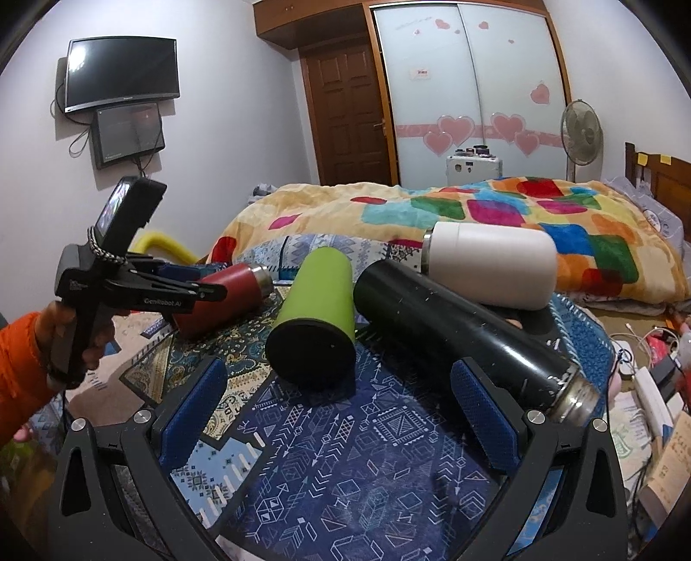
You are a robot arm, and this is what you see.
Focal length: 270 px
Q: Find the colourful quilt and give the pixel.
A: (x=475, y=212)
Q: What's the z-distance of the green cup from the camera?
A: Roughly 168 mm from the viewpoint.
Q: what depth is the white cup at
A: Depth: 210 mm.
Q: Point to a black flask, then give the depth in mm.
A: (x=462, y=337), 140 mm
